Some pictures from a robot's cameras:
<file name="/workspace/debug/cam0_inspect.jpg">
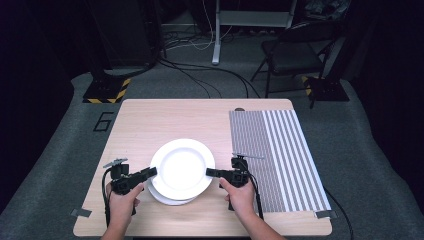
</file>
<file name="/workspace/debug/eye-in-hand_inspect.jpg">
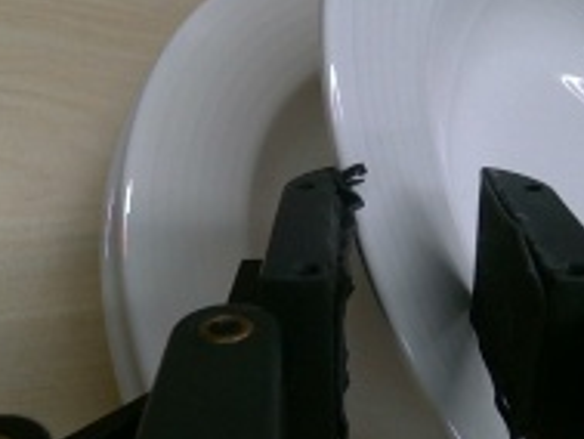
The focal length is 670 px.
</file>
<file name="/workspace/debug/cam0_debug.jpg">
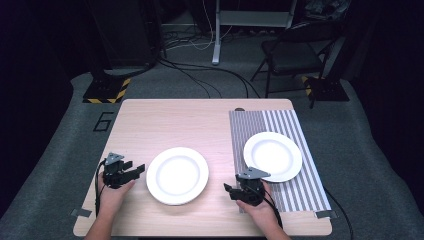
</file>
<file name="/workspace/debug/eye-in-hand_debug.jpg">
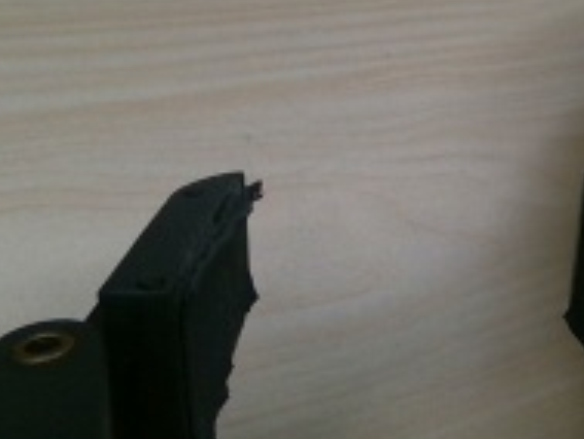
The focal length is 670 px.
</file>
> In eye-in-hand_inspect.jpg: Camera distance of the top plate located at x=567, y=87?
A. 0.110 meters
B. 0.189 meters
B. 0.189 meters
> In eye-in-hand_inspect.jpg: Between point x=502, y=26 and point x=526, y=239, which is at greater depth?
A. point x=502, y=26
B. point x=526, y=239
A. point x=502, y=26
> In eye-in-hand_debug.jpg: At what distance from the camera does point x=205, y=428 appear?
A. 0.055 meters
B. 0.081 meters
B. 0.081 meters
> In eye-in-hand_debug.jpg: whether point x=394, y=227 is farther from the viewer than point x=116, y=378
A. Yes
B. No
A. Yes
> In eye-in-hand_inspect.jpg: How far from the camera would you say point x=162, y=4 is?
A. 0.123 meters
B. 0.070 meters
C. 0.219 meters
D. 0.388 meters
C. 0.219 meters
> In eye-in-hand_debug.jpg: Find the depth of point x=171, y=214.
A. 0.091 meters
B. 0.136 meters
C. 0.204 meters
A. 0.091 meters
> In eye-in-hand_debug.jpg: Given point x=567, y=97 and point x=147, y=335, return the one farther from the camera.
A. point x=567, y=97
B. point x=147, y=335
A. point x=567, y=97
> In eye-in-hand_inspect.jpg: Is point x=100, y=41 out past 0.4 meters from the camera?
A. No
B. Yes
A. No
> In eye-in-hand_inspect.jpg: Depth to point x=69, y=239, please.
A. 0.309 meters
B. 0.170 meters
B. 0.170 meters
